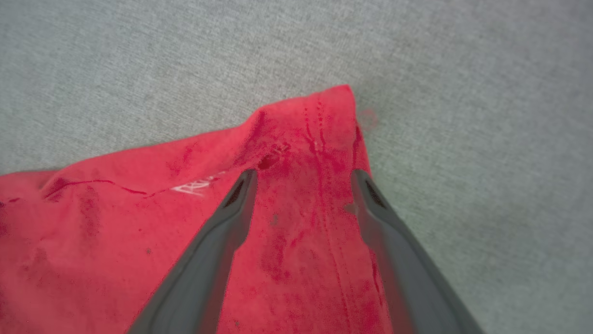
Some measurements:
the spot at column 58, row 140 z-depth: 125 mm
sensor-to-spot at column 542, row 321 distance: 120 mm
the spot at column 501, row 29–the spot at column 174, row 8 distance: 160 mm
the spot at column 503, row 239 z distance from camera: 115 mm
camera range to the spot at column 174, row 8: 113 mm
